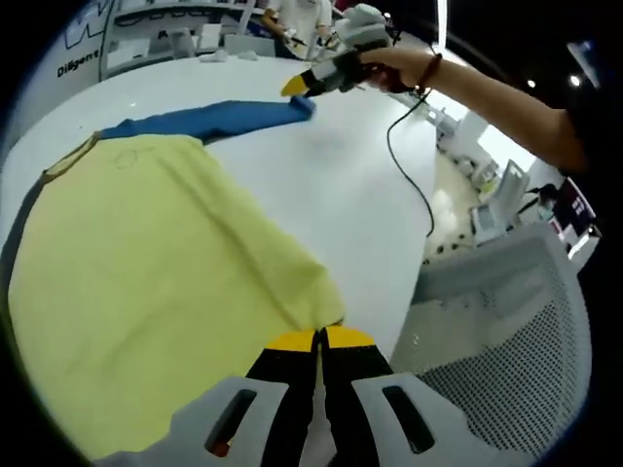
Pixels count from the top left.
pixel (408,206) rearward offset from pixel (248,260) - 13.9 centimetres
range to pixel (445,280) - 19.2 centimetres
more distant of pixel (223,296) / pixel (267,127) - Pixel (267,127)
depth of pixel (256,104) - 33.3 centimetres
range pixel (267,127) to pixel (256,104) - 10.1 centimetres
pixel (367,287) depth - 17.5 centimetres
